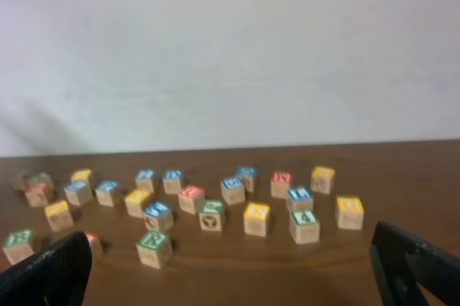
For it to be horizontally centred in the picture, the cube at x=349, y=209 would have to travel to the left.
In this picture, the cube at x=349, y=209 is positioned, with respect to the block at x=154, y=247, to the right.
